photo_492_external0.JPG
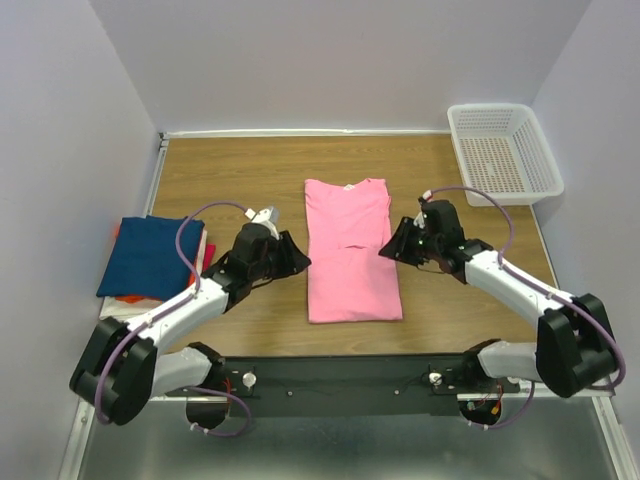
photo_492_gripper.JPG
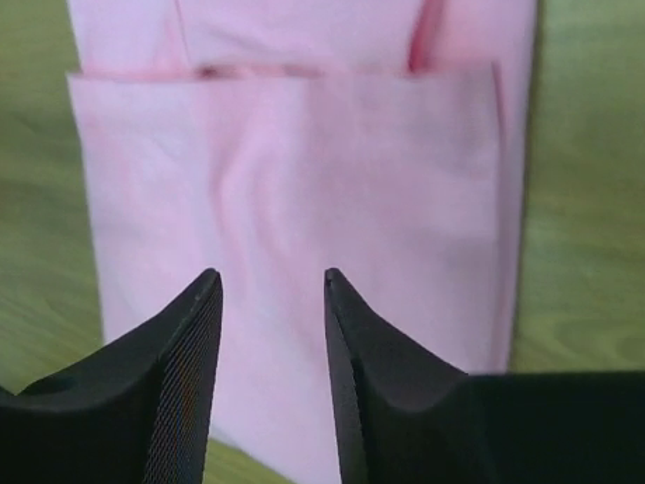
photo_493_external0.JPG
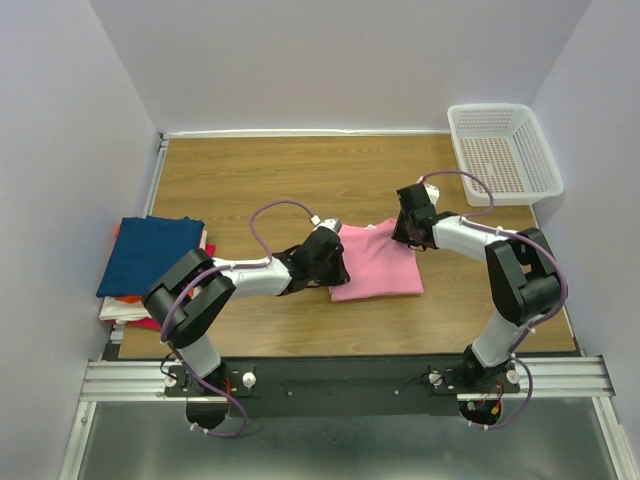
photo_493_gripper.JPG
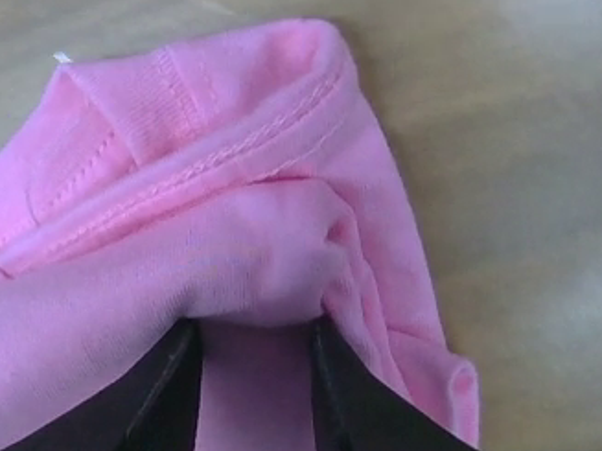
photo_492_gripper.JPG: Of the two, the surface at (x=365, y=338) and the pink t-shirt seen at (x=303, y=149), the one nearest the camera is the surface at (x=365, y=338).
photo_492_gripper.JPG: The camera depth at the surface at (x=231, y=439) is three hundred eleven millimetres.
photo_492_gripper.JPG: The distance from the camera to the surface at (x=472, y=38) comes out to one hundred seventy-nine millimetres.
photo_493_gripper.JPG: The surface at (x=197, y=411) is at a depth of one hundred forty-six millimetres.
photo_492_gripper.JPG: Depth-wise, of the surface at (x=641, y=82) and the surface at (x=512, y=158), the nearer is the surface at (x=641, y=82).
